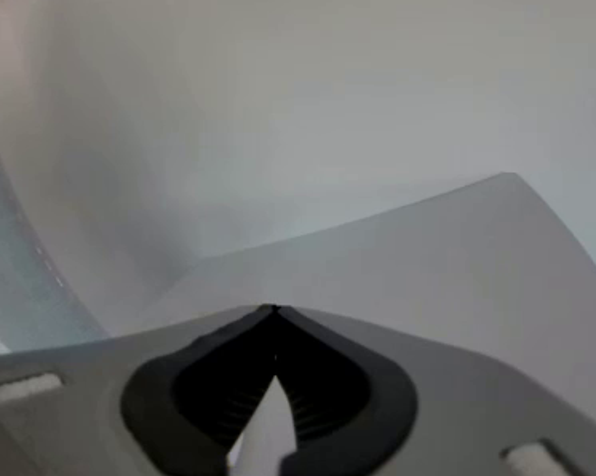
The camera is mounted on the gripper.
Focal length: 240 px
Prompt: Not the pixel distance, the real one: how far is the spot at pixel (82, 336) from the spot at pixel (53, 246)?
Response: 17.7 inches

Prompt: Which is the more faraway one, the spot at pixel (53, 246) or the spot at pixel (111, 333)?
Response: the spot at pixel (111, 333)

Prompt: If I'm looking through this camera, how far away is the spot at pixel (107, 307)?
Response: Roughly 38.5 inches.

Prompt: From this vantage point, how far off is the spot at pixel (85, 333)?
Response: About 35.7 inches.

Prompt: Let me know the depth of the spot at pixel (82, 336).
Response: Maybe 35.0 inches.

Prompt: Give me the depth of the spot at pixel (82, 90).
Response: Looks like 20.1 inches.

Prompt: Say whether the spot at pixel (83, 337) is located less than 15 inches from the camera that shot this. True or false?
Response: false

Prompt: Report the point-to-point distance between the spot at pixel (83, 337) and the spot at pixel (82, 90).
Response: Just about 43.0 inches.

